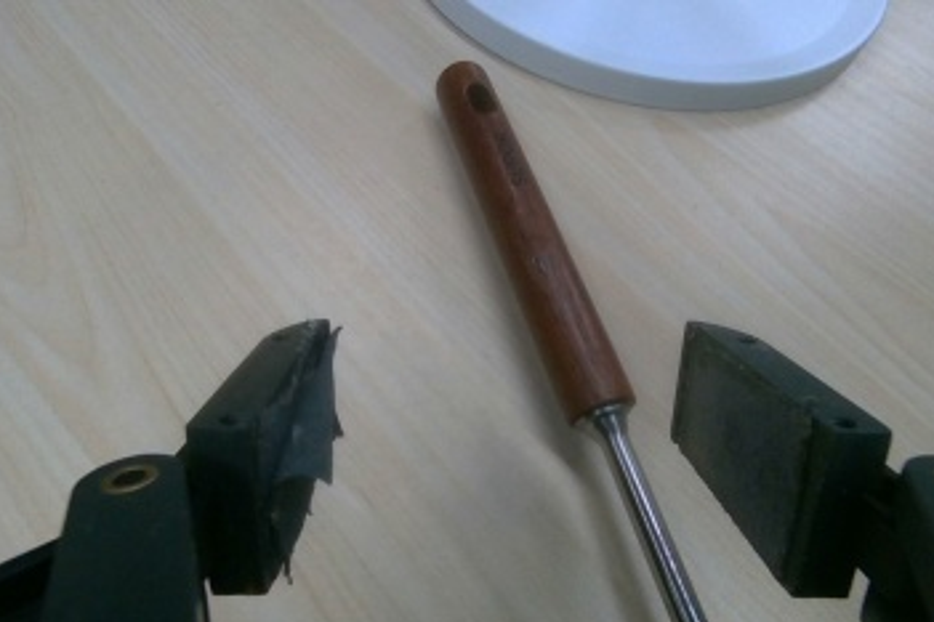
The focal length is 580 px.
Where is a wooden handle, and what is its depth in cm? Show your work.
Position in the image: (560, 312)
Endpoints: (502, 252), (558, 226)
Size in the image = sqrt((558 - 502)^2 + (252 - 226)^2) = 62 px
Actual size ≈ 1.6 cm
Depth = focal length * actual size / size in the image = 580 * 1.6 / 62 = 15.0 cm
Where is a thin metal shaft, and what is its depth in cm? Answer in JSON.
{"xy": [608, 418], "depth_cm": 13.1}
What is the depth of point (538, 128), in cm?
19.8
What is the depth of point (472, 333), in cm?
15.9
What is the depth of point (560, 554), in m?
0.134
